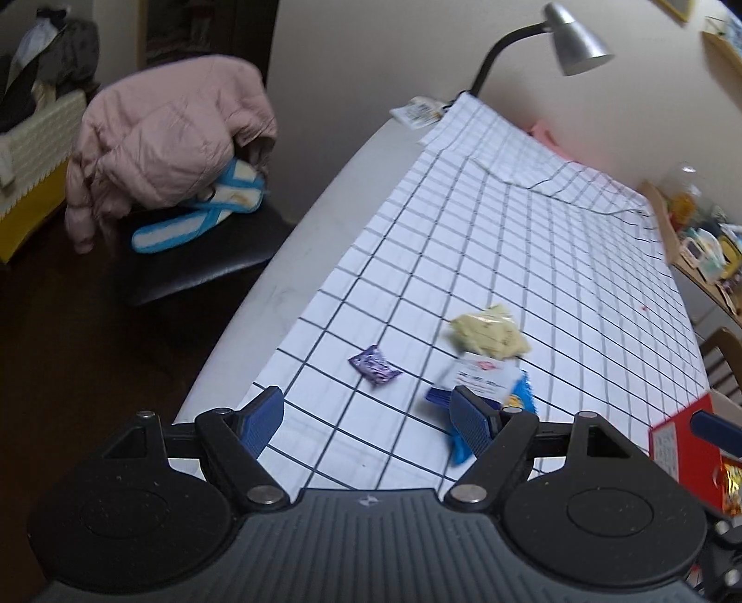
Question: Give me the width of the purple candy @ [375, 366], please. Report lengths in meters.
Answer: Approximately 0.025 meters.

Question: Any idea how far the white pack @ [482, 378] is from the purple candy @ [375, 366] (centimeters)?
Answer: Roughly 9.0 centimeters.

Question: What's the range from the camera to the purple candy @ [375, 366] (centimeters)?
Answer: Estimated at 28.7 centimeters.

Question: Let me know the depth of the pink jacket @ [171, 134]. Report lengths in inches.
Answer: That's 23.6 inches.

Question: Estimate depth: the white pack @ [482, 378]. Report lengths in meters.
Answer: The white pack @ [482, 378] sits about 0.271 meters away.

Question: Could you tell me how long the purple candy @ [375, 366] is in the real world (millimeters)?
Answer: 35 millimeters, roughly.

